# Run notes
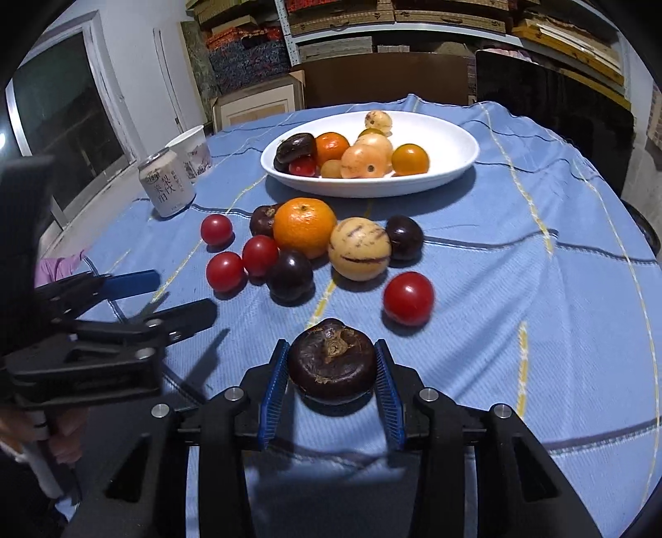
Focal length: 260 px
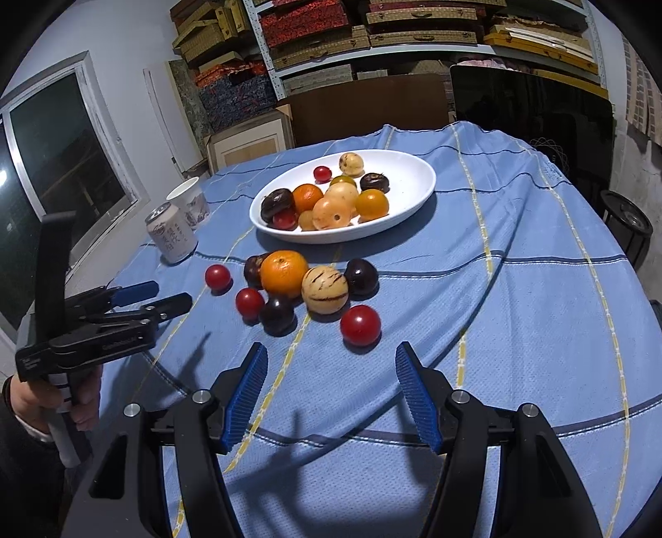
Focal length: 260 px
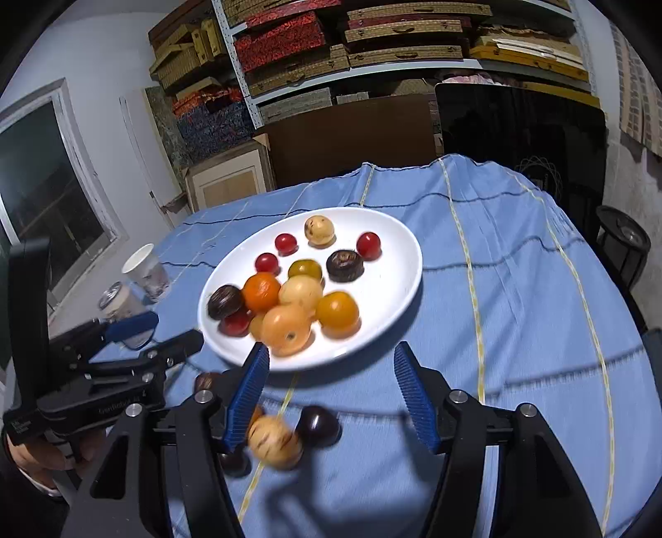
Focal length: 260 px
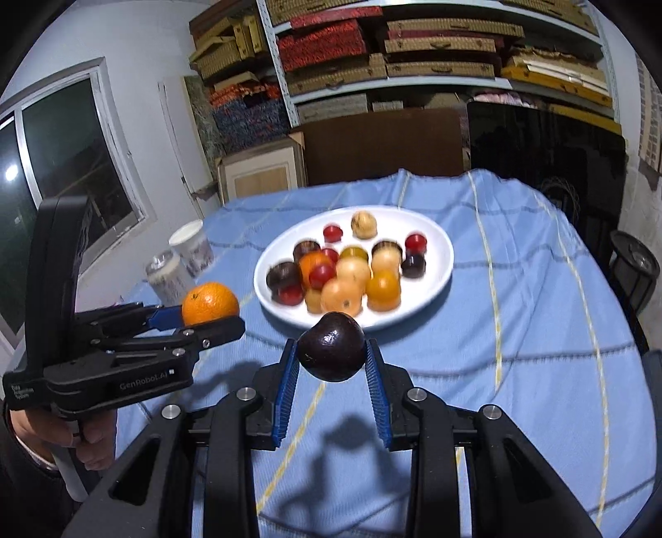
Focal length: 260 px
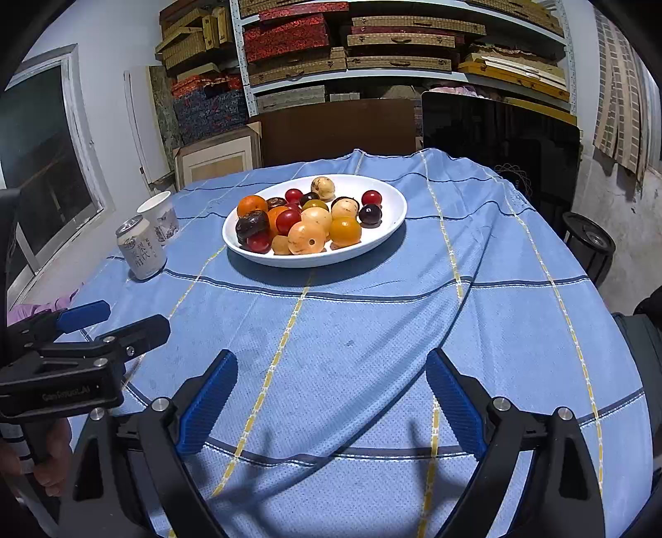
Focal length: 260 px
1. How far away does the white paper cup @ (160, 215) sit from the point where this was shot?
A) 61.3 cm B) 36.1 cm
B
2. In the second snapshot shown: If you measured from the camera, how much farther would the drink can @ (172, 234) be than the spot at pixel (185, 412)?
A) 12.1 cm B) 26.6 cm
B
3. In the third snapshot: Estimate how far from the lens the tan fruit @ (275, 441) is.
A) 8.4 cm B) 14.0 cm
B
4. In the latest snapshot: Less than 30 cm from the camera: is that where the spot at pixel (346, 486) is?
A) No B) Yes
B
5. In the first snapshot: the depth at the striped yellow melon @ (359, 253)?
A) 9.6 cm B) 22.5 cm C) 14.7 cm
C
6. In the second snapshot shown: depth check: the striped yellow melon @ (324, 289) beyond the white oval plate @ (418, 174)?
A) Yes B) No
B
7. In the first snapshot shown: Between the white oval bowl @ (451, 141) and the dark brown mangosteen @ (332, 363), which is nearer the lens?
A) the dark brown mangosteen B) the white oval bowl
A
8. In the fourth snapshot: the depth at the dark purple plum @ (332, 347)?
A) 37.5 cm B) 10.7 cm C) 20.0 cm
B
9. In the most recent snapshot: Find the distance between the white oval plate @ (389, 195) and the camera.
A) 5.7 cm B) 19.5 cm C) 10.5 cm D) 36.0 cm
D
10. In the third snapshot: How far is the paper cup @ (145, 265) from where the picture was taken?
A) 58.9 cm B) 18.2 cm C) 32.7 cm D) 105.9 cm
C
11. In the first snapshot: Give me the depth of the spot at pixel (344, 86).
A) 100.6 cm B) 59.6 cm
A
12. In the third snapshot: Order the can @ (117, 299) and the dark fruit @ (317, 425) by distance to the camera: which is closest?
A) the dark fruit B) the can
A
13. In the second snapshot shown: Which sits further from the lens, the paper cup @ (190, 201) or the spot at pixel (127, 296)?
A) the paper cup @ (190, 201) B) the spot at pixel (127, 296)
A
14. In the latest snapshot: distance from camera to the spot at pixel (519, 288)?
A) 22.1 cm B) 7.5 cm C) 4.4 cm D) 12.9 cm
A
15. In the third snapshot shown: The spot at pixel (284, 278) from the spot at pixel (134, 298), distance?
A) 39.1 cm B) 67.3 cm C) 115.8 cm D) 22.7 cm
D
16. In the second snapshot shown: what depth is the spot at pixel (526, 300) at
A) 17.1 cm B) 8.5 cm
A
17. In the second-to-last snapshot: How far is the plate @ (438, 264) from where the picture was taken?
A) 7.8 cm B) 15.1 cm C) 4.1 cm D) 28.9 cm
D
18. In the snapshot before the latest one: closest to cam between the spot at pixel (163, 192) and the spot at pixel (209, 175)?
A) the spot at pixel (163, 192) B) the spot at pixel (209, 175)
A
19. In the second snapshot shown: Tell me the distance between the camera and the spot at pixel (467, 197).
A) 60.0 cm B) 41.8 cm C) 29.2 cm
C
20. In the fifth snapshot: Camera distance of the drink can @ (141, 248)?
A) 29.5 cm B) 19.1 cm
A
